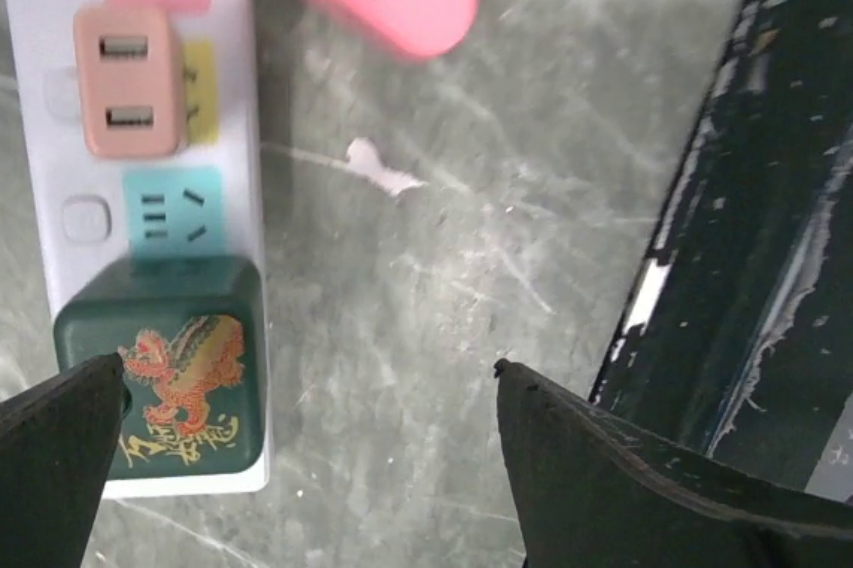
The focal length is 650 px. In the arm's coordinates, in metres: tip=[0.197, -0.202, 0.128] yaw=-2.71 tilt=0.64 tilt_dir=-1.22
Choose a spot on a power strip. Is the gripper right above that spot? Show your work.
Power strip: at (148, 224)
Where the gripper would land: (302, 264)
Offset right in the picture ≈ -0.055 m
Offset up in the picture ≈ 0.021 m
Picture right, in the arm's axes = (cos(yaw), sin(yaw)) = (cos(-2.71), sin(-2.71)) = (-0.908, -0.418)
Picture up, in the arm's axes = (-sin(yaw), cos(yaw)) = (0.418, -0.908)
Move = offset right * picture right + offset up * picture up = -0.055 * (-0.908, -0.418) + 0.021 * (0.418, -0.908) = (0.059, 0.004) m
Target = tip + move = (0.197, -0.202) + (0.059, 0.004) = (0.256, -0.198) m
Distance to move = sqrt(0.059^2 + 0.004^2) = 0.059 m
Lined up (within 0.02 m)? 0.059 >= 0.02, so no
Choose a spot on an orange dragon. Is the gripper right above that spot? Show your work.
Orange dragon: at (188, 365)
Where the gripper would land: (302, 264)
Offset right in the picture ≈ -0.033 m
Offset up in the picture ≈ -0.011 m
Picture right, in the arm's axes = (cos(yaw), sin(yaw)) = (cos(-2.71), sin(-2.71)) = (-0.908, -0.418)
Picture up, in the arm's axes = (-sin(yaw), cos(yaw)) = (0.418, -0.908)
Move = offset right * picture right + offset up * picture up = -0.033 * (-0.908, -0.418) + (-0.011) * (0.418, -0.908) = (0.025, 0.024) m
Target = tip + move = (0.197, -0.202) + (0.025, 0.024) = (0.222, -0.178) m
Distance to move = sqrt(0.025^2 + 0.024^2) = 0.035 m
Lined up (within 0.02 m)? 0.035 >= 0.02, so no
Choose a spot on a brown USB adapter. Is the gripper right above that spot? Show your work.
Brown USB adapter: at (127, 39)
Where the gripper would land: (302, 264)
Offset right in the picture ≈ -0.048 m
Offset up in the picture ≈ 0.078 m
Picture right, in the arm's axes = (cos(yaw), sin(yaw)) = (cos(-2.71), sin(-2.71)) = (-0.908, -0.418)
Picture up, in the arm's axes = (-sin(yaw), cos(yaw)) = (0.418, -0.908)
Move = offset right * picture right + offset up * picture up = -0.048 * (-0.908, -0.418) + 0.078 * (0.418, -0.908) = (0.076, -0.051) m
Target = tip + move = (0.197, -0.202) + (0.076, -0.051) = (0.273, -0.253) m
Distance to move = sqrt(0.076^2 + (-0.051)^2) = 0.092 m
Lined up (within 0.02 m)? 0.092 >= 0.02, so no
